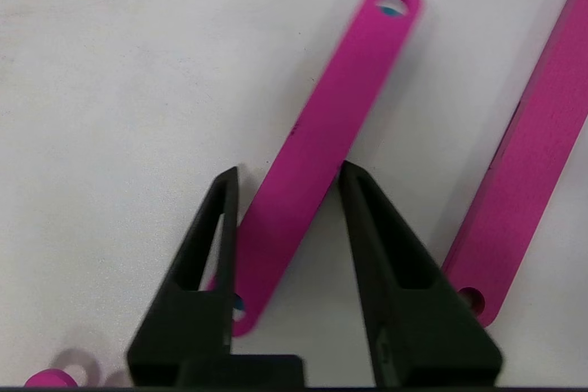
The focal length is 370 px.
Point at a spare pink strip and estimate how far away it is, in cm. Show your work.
Position in the image: (314, 155)
Edge pixels: (285, 140), (338, 168)
Apparent size = sqrt((338 - 285)^2 + (168 - 140)^2) = 60 px
Real size: about 1.9 cm
Depth = focal length * real size / apparent size = 370 * 1.9 / 60 = 11.7 cm
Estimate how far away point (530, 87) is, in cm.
11.9
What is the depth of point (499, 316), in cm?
11.7
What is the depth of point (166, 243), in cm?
13.0
